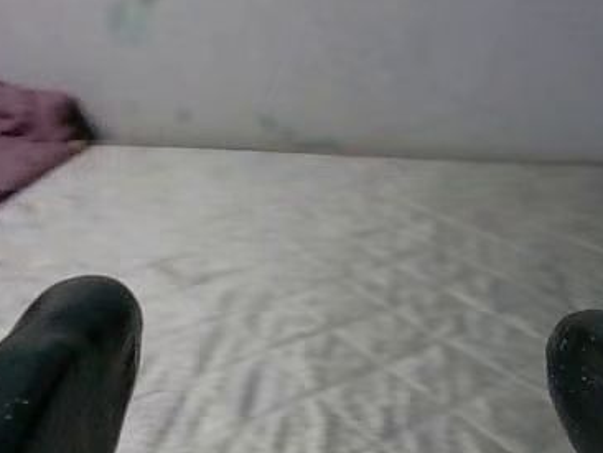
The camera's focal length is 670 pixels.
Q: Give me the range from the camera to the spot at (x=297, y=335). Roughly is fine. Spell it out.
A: Eighty-one centimetres
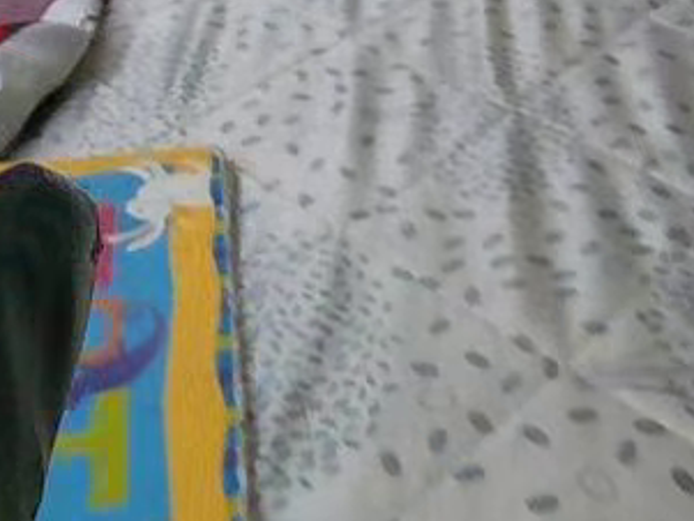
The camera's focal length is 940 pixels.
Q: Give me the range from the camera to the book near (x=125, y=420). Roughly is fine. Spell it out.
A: Twenty-eight centimetres
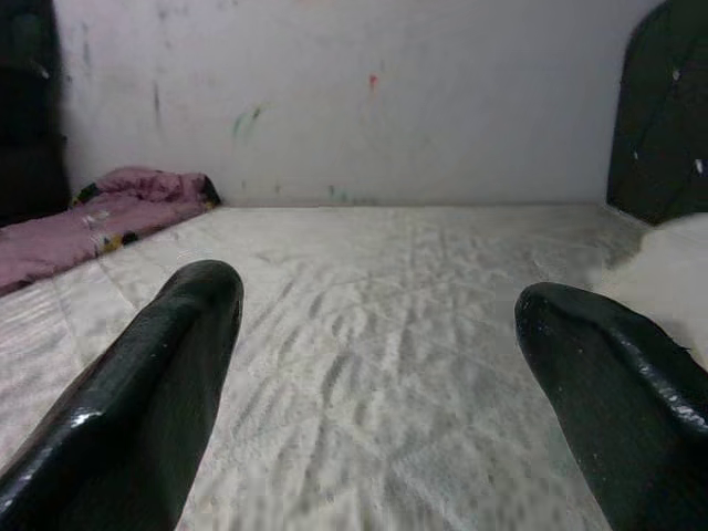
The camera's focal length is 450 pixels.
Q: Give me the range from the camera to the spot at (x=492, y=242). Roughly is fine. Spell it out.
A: One hundred two centimetres
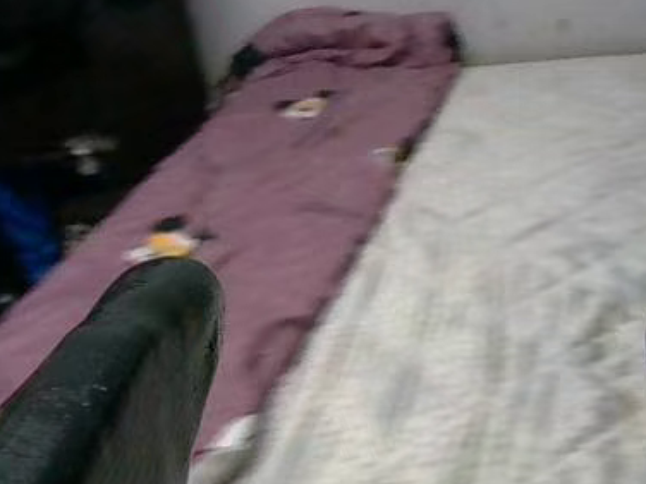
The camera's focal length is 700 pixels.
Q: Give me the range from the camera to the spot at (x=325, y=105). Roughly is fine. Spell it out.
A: One hundred twenty-seven centimetres
